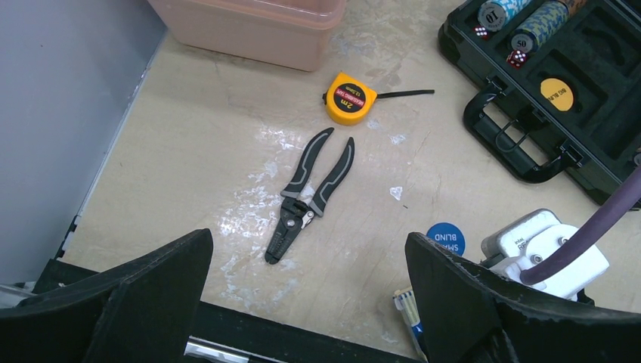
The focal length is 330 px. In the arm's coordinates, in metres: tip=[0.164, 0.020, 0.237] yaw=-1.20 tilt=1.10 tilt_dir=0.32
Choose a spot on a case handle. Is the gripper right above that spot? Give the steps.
Case handle: at (533, 173)
Going straight down, the gripper lands at: (297, 256)
Gap right in the image ≈ 0.291 m
Gap up in the image ≈ 0.100 m
Image right, in the arm's axes = (cos(yaw), sin(yaw)) = (cos(-1.20), sin(-1.20)) = (0.362, -0.932)
Image up, in the arm's axes = (-sin(yaw), cos(yaw)) = (0.932, 0.362)
Move = gap right × image right + gap up × image up = 0.291 × (0.362, -0.932) + 0.100 × (0.932, 0.362) = (0.199, -0.235) m
New position = tip + move = (0.164, 0.020) + (0.199, -0.235) = (0.363, -0.215) m
Length of the move = √(0.199² + (-0.235)²) = 0.308 m
Lined up (within 0.02 m)? 0.308 ≥ 0.02, so no
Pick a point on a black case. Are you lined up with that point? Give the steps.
Black case: at (586, 136)
Going straight down, the gripper lands at: (297, 256)
Gap right in the image ≈ 0.339 m
Gap up in the image ≈ 0.138 m
Image right, in the arm's axes = (cos(yaw), sin(yaw)) = (cos(-1.20), sin(-1.20)) = (0.362, -0.932)
Image up, in the arm's axes = (-sin(yaw), cos(yaw)) = (0.932, 0.362)
Move = gap right × image right + gap up × image up = 0.339 × (0.362, -0.932) + 0.138 × (0.932, 0.362) = (0.251, -0.266) m
New position = tip + move = (0.164, 0.020) + (0.251, -0.266) = (0.415, -0.246) m
Length of the move = √(0.251² + (-0.266)²) = 0.366 m
Lined up (within 0.02 m)? 0.366 ≥ 0.02, so no
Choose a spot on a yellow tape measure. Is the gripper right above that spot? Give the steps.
Yellow tape measure: at (350, 97)
Going straight down, the gripper lands at: (297, 256)
Gap right in the image ≈ 0.060 m
Gap up in the image ≈ 0.189 m
Image right, in the arm's axes = (cos(yaw), sin(yaw)) = (cos(-1.20), sin(-1.20)) = (0.362, -0.932)
Image up, in the arm's axes = (-sin(yaw), cos(yaw)) = (0.932, 0.362)
Move = gap right × image right + gap up × image up = 0.060 × (0.362, -0.932) + 0.189 × (0.932, 0.362) = (0.198, 0.012) m
New position = tip + move = (0.164, 0.020) + (0.198, 0.012) = (0.362, 0.032) m
Length of the move = √(0.198² + 0.012²) = 0.198 m
Lined up (within 0.02 m)? 0.198 ≥ 0.02, so no
